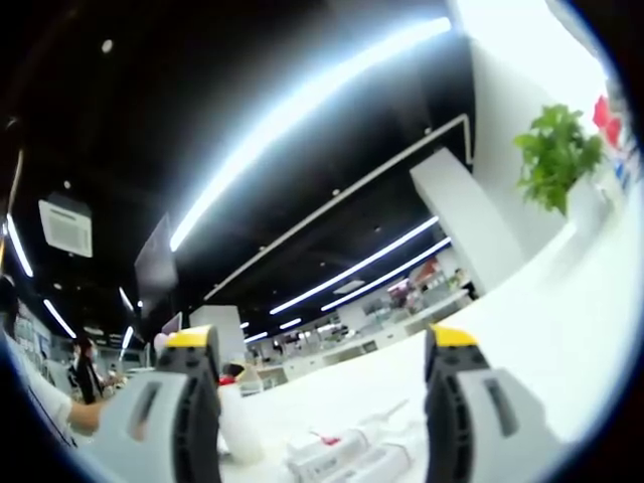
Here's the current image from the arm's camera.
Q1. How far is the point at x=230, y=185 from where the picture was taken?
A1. It's roughly 91.7 in from the lens.

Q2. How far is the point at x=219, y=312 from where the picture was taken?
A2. It's roughly 178.6 in from the lens.

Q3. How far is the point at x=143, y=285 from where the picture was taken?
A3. It's roughly 34.1 in from the lens.

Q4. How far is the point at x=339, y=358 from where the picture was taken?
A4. It's roughly 105.8 in from the lens.

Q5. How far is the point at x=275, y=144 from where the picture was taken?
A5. It's roughly 82.7 in from the lens.

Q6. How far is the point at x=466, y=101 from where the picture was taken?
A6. It's roughly 79.1 in from the lens.

